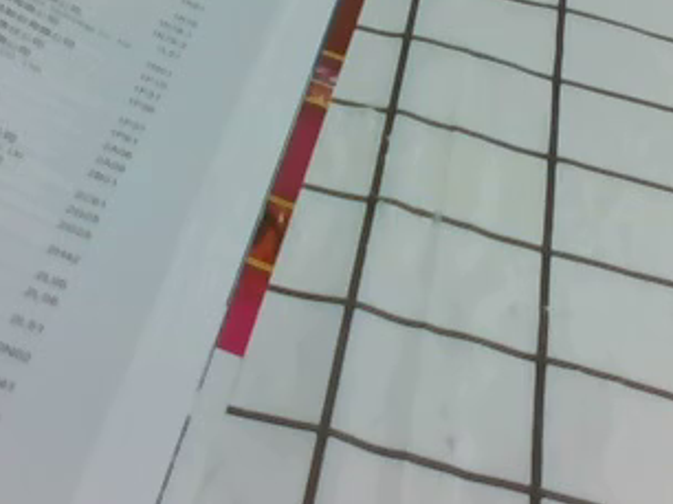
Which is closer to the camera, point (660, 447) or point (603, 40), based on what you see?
point (660, 447)

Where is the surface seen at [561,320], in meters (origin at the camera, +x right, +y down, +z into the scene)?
(0.056, 0.017, 0.336)

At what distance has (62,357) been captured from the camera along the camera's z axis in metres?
0.273

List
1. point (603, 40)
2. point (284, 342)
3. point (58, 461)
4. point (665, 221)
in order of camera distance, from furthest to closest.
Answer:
point (603, 40), point (665, 221), point (284, 342), point (58, 461)

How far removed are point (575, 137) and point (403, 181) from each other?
2.46 inches

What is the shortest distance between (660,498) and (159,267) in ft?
0.403

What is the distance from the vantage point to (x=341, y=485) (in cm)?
28.5

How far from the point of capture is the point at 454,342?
0.322 m

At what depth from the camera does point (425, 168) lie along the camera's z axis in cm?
36.8

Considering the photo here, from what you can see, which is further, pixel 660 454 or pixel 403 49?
pixel 403 49

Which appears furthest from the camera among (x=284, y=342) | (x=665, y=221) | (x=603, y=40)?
(x=603, y=40)

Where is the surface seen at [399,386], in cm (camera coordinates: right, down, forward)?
(1.4, 3.1, 30.8)

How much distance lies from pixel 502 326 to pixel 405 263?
2.9 cm

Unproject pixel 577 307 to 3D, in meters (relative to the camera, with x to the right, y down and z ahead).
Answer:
(0.061, 0.014, 0.340)

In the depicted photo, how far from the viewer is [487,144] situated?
382 mm

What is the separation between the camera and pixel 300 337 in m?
0.311

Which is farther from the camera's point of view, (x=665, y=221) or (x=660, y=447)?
(x=665, y=221)

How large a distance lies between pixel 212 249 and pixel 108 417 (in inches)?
2.25

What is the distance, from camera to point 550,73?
41.6cm

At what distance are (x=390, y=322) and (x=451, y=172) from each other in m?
0.064

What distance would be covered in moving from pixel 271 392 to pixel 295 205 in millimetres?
62

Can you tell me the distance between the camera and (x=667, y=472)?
308 mm

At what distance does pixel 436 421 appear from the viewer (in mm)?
303
